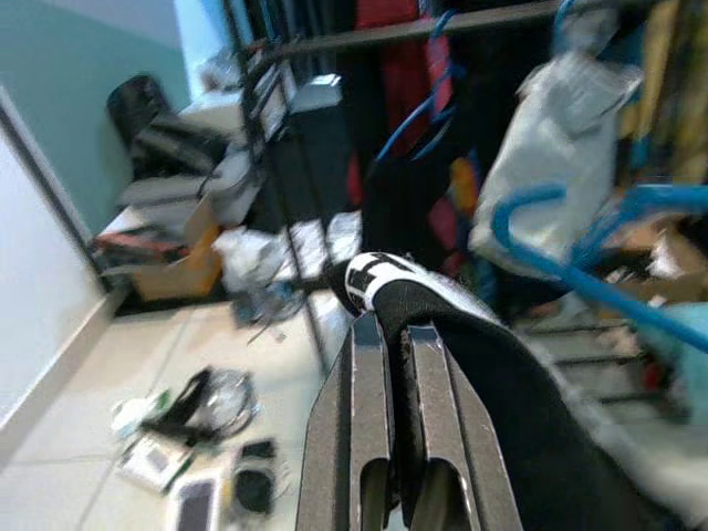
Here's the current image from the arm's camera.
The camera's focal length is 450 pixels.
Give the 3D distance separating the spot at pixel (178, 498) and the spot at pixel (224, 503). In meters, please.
around 0.109 meters
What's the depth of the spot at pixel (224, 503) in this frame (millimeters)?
around 984 millimeters
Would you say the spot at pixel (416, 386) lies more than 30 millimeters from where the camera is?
yes
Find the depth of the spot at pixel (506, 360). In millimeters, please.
around 99 millimeters
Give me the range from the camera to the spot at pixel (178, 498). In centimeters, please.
around 100.2 centimeters
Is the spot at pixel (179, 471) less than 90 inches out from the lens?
yes
